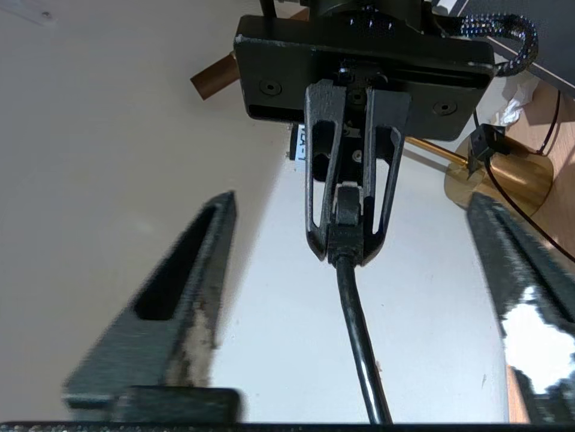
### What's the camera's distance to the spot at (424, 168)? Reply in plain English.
The z-distance from the camera to the spot at (424, 168) is 595 mm.

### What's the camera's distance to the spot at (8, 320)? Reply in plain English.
The z-distance from the camera to the spot at (8, 320) is 354 mm.

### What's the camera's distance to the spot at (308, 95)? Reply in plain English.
The z-distance from the camera to the spot at (308, 95) is 160 mm.

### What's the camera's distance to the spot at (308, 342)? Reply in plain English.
The z-distance from the camera to the spot at (308, 342) is 415 mm.

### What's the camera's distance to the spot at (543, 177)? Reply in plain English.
The z-distance from the camera to the spot at (543, 177) is 491 mm.

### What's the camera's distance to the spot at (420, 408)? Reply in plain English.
The z-distance from the camera to the spot at (420, 408) is 414 mm.

